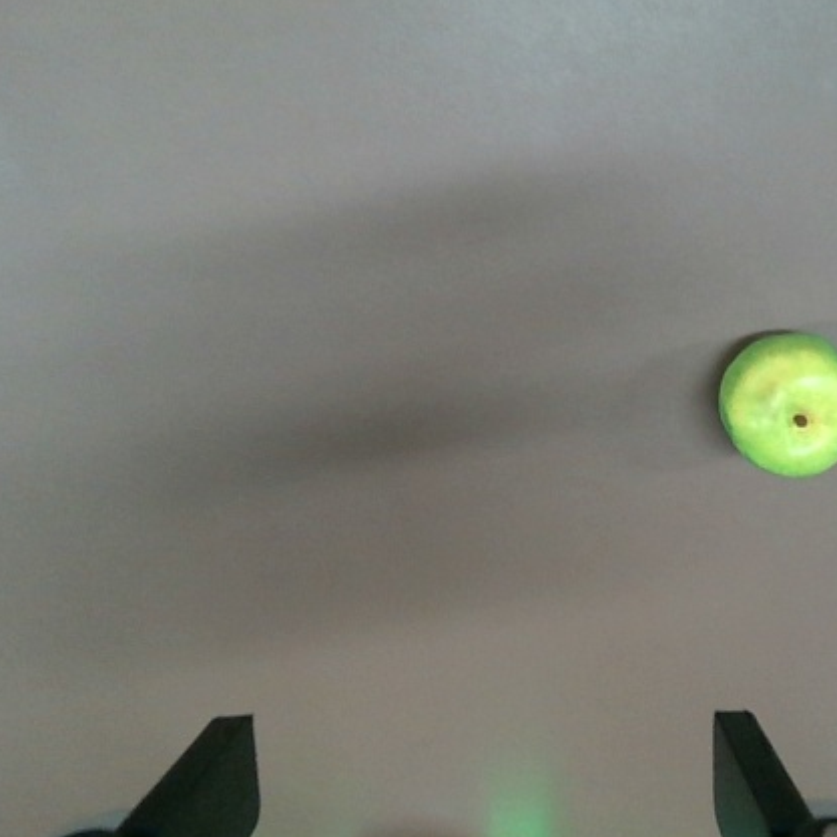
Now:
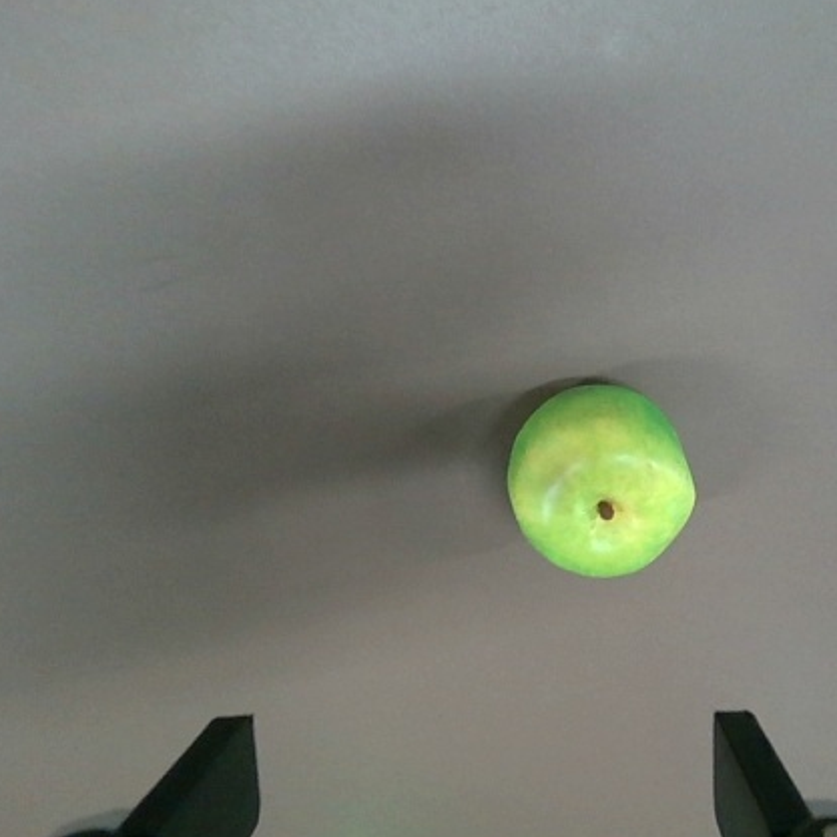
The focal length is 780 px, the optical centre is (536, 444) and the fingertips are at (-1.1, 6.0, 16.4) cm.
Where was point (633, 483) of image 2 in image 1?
[825, 398]
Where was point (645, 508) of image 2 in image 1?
[832, 419]
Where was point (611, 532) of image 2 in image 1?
[803, 438]
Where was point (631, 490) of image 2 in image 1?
[823, 404]
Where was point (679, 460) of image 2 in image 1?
out of view
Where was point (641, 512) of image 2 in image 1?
[828, 422]
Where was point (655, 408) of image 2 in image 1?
out of view
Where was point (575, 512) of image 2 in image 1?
[778, 420]
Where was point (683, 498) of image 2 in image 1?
out of view
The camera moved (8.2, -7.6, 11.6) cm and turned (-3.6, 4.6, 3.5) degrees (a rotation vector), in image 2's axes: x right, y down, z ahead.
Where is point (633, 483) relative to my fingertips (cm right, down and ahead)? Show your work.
Same point in image 1: (825, 398)
Lens distortion: small
With the camera's turn undone = (825, 398) rotated by (3.6, -4.6, -3.5) degrees = (753, 335)
Disparity in y = 335 − 483 = -148 px
Pixels from centre = 335 − 444 = -109 px
Depth = (focal length × move down − pixels from centre × move ahead) ÷ disparity = (780 × (-7.6) − (-109) × 11.6) ÷ (-148) = (-5928 − (-1264.4)) ÷ (-148) = -4663.6 ÷ (-148) = 31.5 cm
Right of the camera = (x − centre x) × depth ÷ focal length = (633 − 536) × 31.5 ÷ 780 = 3.9 cm
Down from the camera = (y − centre y) × depth ÷ focal length = (483 − 444) × 31.5 ÷ 780 = 1.6 cm
Offset = (right, down, depth) − fingertips = (3.9, 1.6, 31.5) − (-1.1, 6.0, 16.4) = (5.0, -4.4, 15.1) cm
Would the fingertips close on that exact spot? no
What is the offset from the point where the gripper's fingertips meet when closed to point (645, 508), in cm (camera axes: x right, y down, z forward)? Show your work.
Same point in image 1: (832, 419)
Lens distortion: small
With the camera's turn undone = (832, 419) rotated by (3.6, -4.6, -3.5) degrees = (760, 355)
Disparity in y = 355 − 508 = -153 px
Pixels from centre = 355 − 444 = -89 px
Depth = (focal length × move down − pixels from centre × move ahead) ÷ disparity = (780 × (-7.6) − (-89) × 11.6) ÷ (-153) = (-5928 − (-1032.4)) ÷ (-153) = -4895.6 ÷ (-153) = 32.0 cm
Right of the camera = (x − centre x) × depth ÷ focal length = (645 − 536) × 32.0 ÷ 780 = 4.5 cm
Down from the camera = (y − centre y) × depth ÷ focal length = (508 − 444) × 32.0 ÷ 780 = 2.6 cm
Offset = (right, down, depth) − fingertips = (4.5, 2.6, 32.0) − (-1.1, 6.0, 16.4) = (5.6, -3.4, 15.6) cm
Would the fingertips close on that exact spot? no
